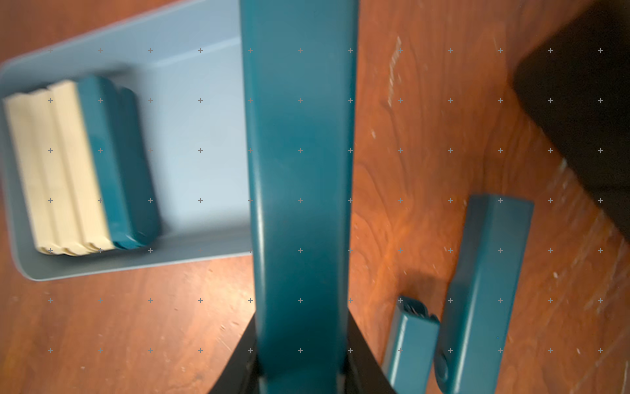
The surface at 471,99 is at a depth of 17.8 centimetres.
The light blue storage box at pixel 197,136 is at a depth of 21.4 centimetres.
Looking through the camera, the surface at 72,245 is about 20.1 centimetres away.
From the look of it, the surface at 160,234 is 22.2 centimetres from the camera.
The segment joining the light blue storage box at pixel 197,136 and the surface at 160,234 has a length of 9.9 centimetres.
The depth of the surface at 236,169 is 20.9 centimetres.
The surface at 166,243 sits 22.0 centimetres from the camera.
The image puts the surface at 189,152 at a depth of 21.6 centimetres.
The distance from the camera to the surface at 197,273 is 21.9 centimetres.
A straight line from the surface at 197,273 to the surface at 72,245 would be 11.1 centimetres long.
